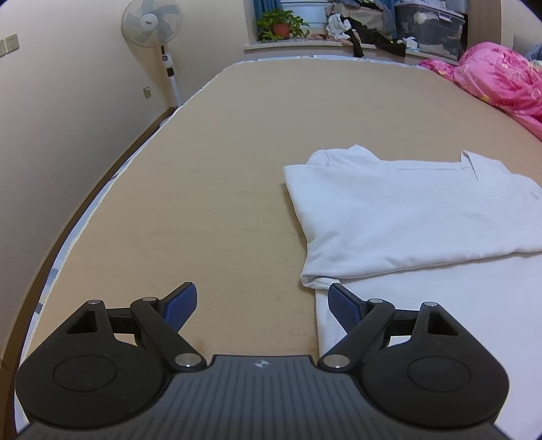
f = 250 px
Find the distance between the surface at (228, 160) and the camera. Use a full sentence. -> The distance between the camera and the surface at (228, 160) comes out to 0.418 m.
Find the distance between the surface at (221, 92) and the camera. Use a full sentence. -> The distance between the camera and the surface at (221, 92) comes out to 0.764 m.
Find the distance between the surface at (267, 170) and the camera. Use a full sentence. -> The distance between the camera and the surface at (267, 170) comes out to 0.380 m.
